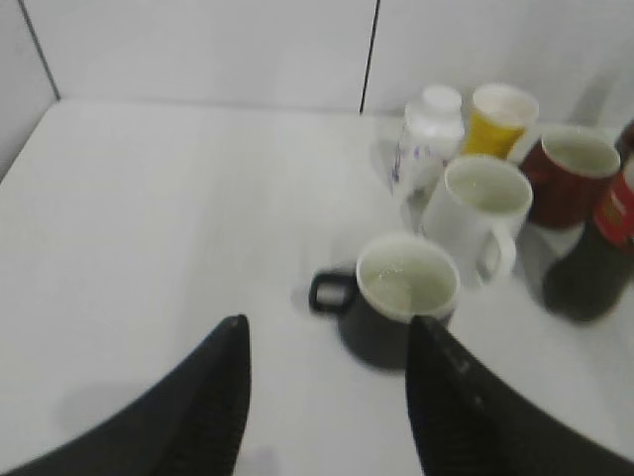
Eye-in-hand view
Estimate how far pixel x=337, y=249 lies from pixel x=603, y=426 in the physical scene. Use m. Just the number. 0.267
I need to know which is nearer the camera, pixel x=21, y=415 or pixel x=249, y=302. pixel x=21, y=415
Given pixel x=337, y=249 and pixel x=603, y=426, return the one farther from the camera. pixel x=337, y=249
